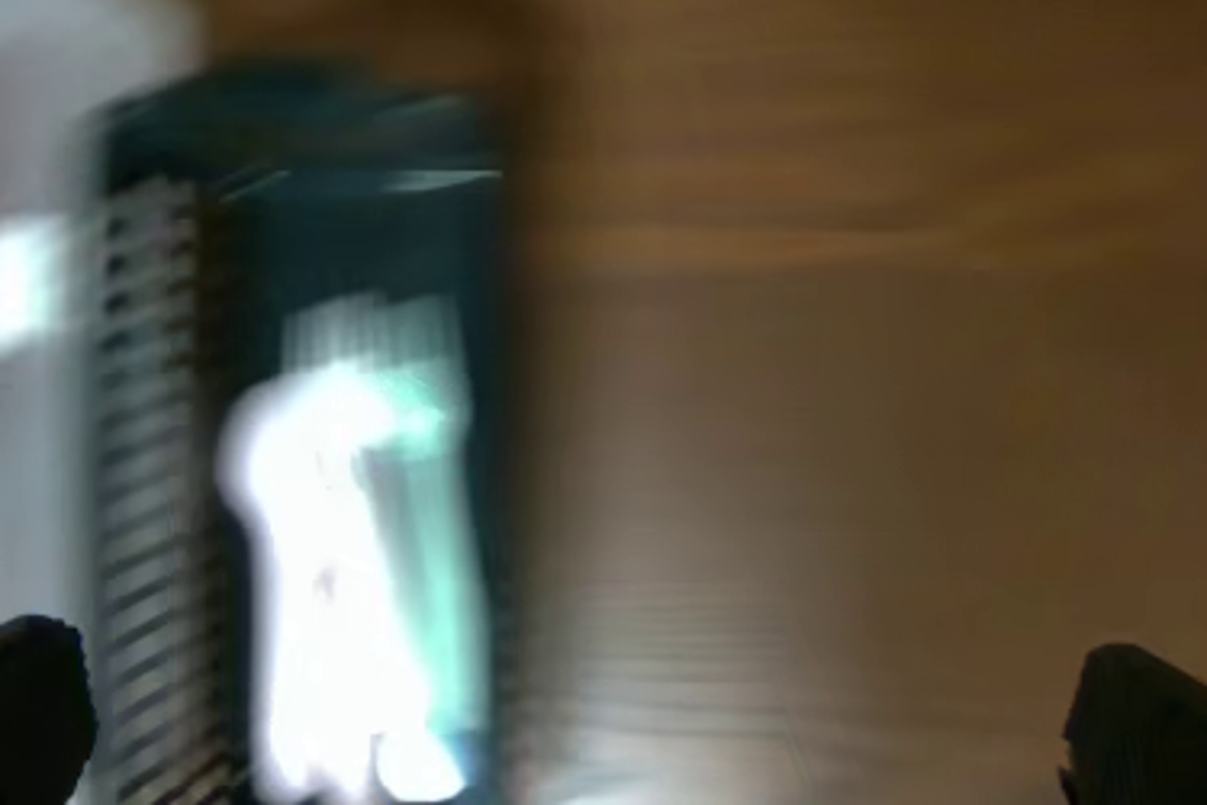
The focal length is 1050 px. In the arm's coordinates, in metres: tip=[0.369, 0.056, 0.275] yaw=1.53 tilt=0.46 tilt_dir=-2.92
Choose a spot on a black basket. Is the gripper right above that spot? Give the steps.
Black basket: at (297, 178)
Where the gripper would land: (672, 440)
Offset right in the image: about -0.140 m
Offset up in the image: about 0.095 m
Image right, in the arm's axes = (cos(yaw), sin(yaw)) = (cos(1.53), sin(1.53)) = (0.041, 0.999)
Image up, in the arm's axes = (-sin(yaw), cos(yaw)) = (-0.999, 0.041)
Move = offset right * image right + offset up * image up = -0.140 * (0.041, 0.999) + 0.095 * (-0.999, 0.041) = (-0.101, -0.136) m
Target = tip + move = (0.369, 0.056) + (-0.101, -0.136) = (0.268, -0.080) m
Distance to move = sqrt((-0.101)^2 + (-0.136)^2) = 0.169 m
Lined up (within 0.02 m)? 0.169 >= 0.02, so no
